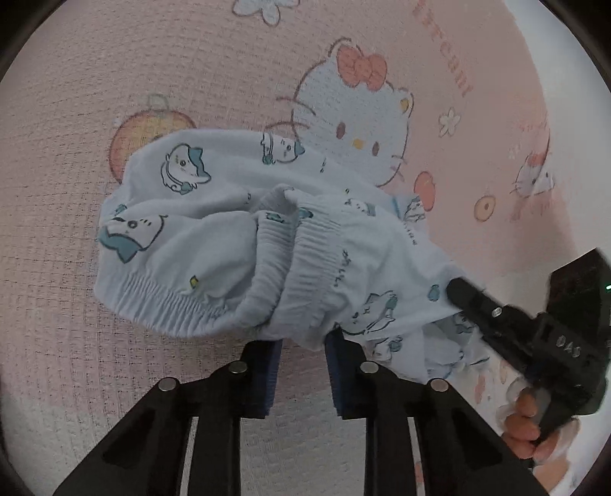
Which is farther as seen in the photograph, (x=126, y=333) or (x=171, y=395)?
(x=126, y=333)

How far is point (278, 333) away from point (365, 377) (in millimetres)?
40

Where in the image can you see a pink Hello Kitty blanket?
(114, 69)

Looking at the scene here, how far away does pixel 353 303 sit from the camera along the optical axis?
99 mm

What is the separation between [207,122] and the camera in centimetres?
13.0

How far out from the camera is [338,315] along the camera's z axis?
100 millimetres

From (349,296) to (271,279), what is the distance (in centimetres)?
3.4

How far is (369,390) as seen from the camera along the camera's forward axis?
68 mm

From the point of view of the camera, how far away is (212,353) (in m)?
0.120

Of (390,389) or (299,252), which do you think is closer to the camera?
(390,389)

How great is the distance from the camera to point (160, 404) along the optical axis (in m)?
0.052

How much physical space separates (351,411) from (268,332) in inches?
1.85

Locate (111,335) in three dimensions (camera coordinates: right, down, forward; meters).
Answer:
(-0.108, 0.045, 0.092)

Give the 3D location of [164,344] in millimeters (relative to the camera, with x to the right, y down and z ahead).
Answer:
(-79, 50, 108)

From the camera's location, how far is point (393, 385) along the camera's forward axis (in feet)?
0.217

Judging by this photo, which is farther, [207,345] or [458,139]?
[458,139]

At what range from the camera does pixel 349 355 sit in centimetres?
8.8

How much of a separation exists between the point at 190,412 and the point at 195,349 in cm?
6.3
